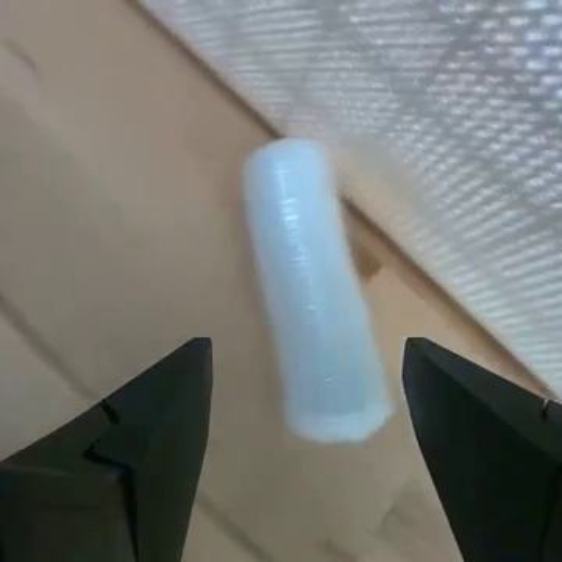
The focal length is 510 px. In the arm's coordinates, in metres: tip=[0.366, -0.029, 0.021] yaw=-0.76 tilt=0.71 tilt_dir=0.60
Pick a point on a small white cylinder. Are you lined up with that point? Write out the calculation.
Small white cylinder: pixel (313, 289)
Going straight down, the gripper lands at: (299, 383)
Error right in the picture ≈ 0.002 m
Error up in the picture ≈ 0.024 m
Picture right, in the arm's axes = (cos(yaw), sin(yaw)) = (cos(-0.76), sin(-0.76)) = (0.725, -0.689)
Picture up, in the arm's axes = (-sin(yaw), cos(yaw)) = (0.689, 0.725)
Move = error right · picture right + error up · picture up = 0.002 · (0.725, -0.689) + 0.024 · (0.689, 0.725) = (0.018, 0.016) m
Target = tip + move = (0.366, -0.029) + (0.018, 0.016) = (0.384, -0.013) m
Length of the move = √(0.018² + 0.016²) = 0.024 m
Lined up (within 0.02 m)? 0.024 ≥ 0.02, so no
